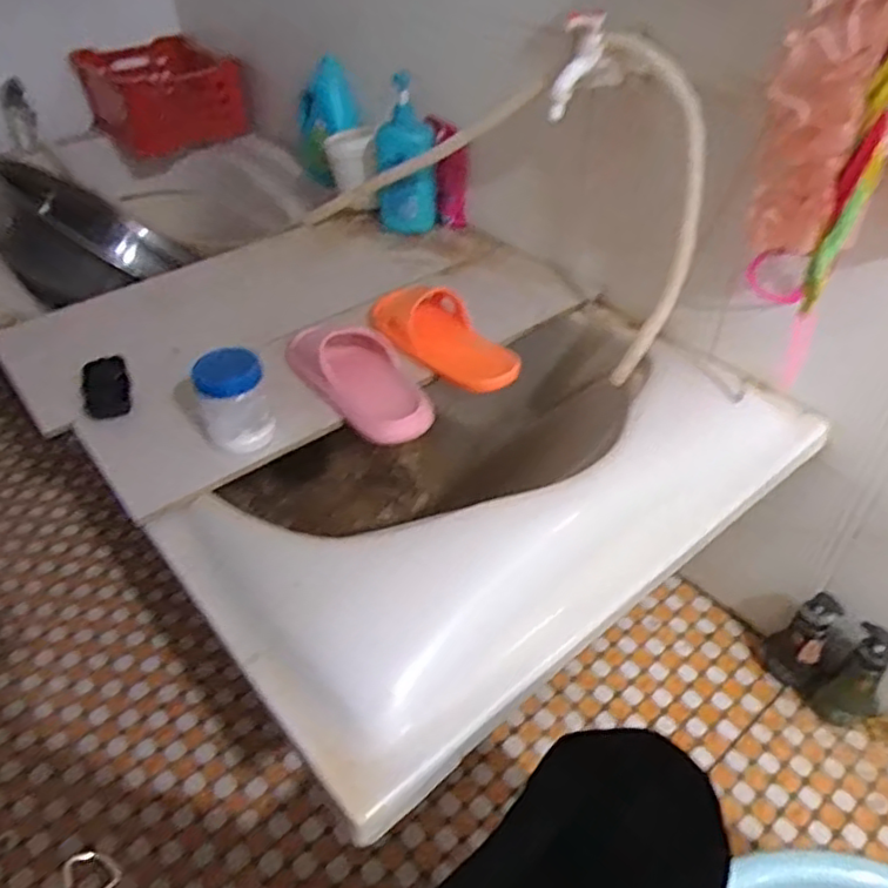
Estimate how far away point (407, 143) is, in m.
1.13
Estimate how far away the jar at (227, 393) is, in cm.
78.5
